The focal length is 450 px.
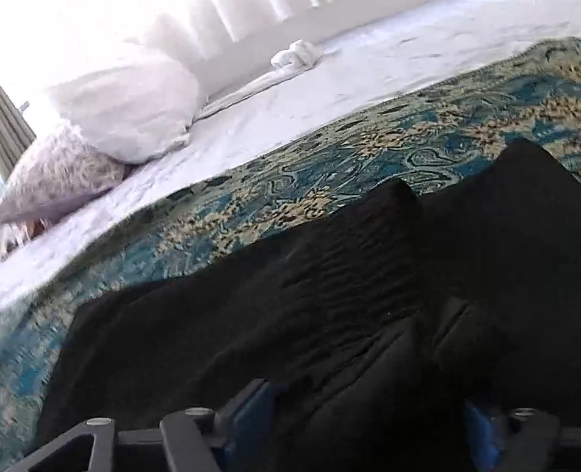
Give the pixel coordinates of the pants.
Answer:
(374, 306)

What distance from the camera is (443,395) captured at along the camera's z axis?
4.61 inches

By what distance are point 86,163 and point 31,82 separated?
2.951 feet

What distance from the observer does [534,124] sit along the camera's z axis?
32.0 cm

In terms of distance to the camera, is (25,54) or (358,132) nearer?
(358,132)

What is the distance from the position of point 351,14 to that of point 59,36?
3.678 ft

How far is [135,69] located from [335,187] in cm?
95.7

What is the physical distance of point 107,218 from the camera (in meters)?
0.788

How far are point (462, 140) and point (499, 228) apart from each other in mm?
186

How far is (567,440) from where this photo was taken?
7.0 cm

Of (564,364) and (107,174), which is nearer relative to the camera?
(564,364)

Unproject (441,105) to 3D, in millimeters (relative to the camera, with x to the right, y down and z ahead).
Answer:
(156, -142, 453)

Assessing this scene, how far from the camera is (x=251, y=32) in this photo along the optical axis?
1507 millimetres

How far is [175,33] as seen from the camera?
59.84 inches

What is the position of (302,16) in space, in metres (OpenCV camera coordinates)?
(0.019, -0.773, 1.475)

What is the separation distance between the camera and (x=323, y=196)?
0.382 metres

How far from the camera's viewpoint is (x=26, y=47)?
1.525m

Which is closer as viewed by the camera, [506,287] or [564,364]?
[564,364]
